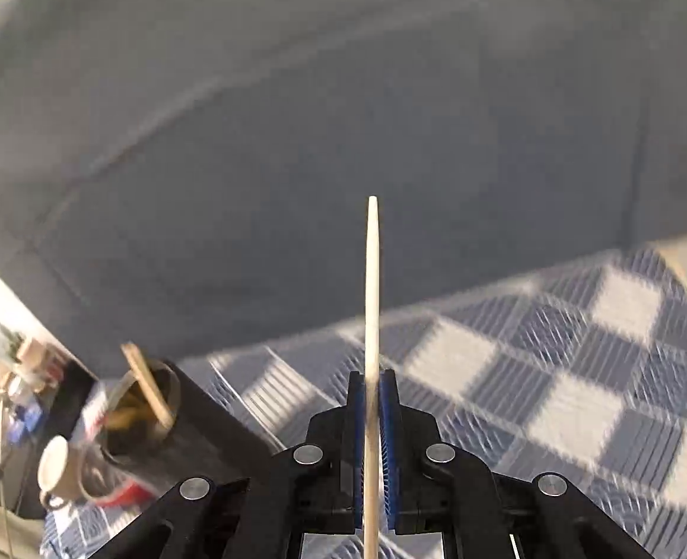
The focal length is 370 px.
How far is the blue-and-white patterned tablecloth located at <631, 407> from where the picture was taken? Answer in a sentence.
I'd estimate 23.7cm.
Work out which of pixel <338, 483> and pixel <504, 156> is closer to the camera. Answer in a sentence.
Pixel <338, 483> is in front.
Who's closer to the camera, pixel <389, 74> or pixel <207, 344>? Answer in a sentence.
I'd say pixel <389, 74>.
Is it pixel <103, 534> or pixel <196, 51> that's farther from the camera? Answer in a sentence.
It's pixel <103, 534>.
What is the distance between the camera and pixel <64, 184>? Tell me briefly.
Roughly 32.1cm from the viewpoint.
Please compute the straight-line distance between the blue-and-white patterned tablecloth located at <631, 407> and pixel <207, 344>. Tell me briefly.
Roughly 52.1cm.
